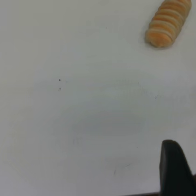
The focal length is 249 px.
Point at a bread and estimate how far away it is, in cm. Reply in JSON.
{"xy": [168, 22], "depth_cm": 51.2}
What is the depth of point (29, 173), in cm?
41.7
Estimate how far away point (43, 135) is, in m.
0.447
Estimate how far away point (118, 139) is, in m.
0.439
